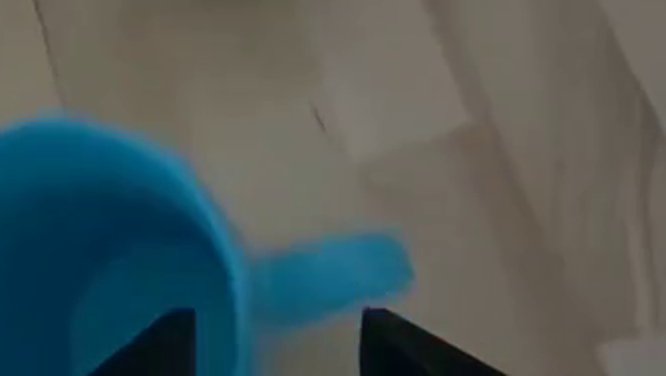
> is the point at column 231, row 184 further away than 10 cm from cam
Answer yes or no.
yes
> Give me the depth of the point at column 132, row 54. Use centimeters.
about 23.5 cm
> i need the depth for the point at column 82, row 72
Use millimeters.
about 234 mm
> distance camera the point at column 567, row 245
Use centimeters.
about 21.5 cm
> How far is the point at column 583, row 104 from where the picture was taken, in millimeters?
about 226 mm
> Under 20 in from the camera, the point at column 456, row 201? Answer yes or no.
yes
